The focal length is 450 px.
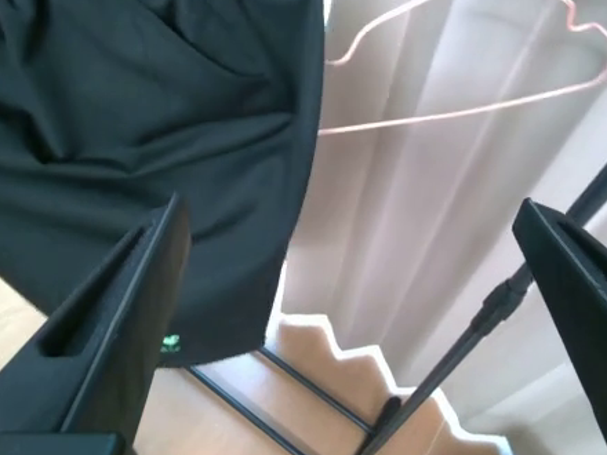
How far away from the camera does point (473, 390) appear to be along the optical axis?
1.06m

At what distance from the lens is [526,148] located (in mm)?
631

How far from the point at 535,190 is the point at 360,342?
780mm

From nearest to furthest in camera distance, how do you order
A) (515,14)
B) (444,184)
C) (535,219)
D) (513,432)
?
(535,219), (515,14), (444,184), (513,432)

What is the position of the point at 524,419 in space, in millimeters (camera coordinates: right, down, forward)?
(512, 445, 980)

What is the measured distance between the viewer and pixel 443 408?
3.829 ft

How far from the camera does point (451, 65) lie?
61.9cm

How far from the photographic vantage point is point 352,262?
109.9 centimetres

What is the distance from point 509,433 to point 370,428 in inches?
13.62

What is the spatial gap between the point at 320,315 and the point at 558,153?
885mm

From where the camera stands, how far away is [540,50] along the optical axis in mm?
538

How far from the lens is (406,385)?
1.23 meters

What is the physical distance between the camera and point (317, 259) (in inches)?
45.98

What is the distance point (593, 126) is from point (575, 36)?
0.12 m

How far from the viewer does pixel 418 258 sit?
933 mm

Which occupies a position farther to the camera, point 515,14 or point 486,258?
point 486,258

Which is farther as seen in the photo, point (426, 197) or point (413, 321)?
point (413, 321)

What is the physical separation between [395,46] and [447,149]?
0.608ft

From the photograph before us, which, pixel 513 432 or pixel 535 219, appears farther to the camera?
pixel 513 432

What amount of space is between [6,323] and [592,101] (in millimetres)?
1384

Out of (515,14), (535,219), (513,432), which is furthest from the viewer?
(513,432)

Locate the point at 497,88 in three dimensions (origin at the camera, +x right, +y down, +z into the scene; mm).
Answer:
(269, -193, 602)

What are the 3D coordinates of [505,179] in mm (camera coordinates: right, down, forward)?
(320, -75, 684)
